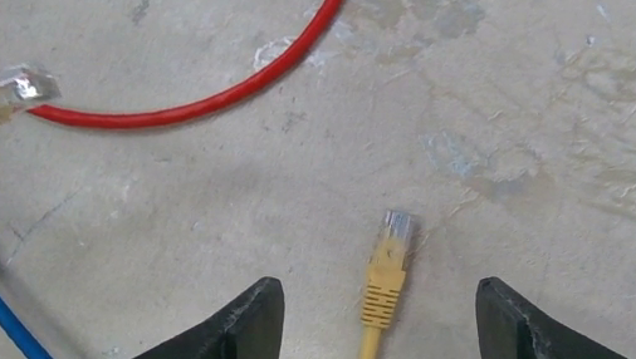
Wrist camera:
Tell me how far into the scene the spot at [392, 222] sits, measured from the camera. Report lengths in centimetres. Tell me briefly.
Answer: Roughly 20.5 centimeters from the viewpoint.
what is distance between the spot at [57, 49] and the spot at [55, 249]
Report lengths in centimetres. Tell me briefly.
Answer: My estimate is 8.2 centimeters.
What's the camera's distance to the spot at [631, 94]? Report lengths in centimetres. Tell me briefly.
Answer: Close to 20.2 centimeters.
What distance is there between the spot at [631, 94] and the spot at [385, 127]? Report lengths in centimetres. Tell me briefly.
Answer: ~9.7 centimeters
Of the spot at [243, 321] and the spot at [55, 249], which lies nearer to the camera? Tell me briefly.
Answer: Should be the spot at [243, 321].
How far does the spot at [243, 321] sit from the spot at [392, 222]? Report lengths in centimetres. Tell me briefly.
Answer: I get 10.8 centimeters.
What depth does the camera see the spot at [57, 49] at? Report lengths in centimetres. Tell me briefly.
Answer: I'd say 24.3 centimeters.
